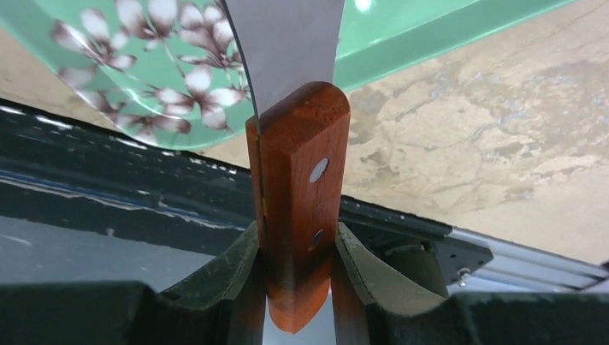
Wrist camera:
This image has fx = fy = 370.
checking depth order, the point at <46, 293> or the point at <369, 207> nearer the camera?
(a) the point at <369, 207> (b) the point at <46, 293>
Answer: b
Which object lies further away from the lens, the point at <16, 239> or the point at <280, 249>?
(a) the point at <16, 239> (b) the point at <280, 249>
Answer: a
Estimate the distance between the camera and the point at <272, 65>.
(a) 2.8 inches (b) 1.7 inches (c) 1.0 inches
Answer: a
Work out which of the point at <153, 82> and the point at <545, 305> is closer to the camera.
(a) the point at <545, 305> (b) the point at <153, 82>
Answer: a
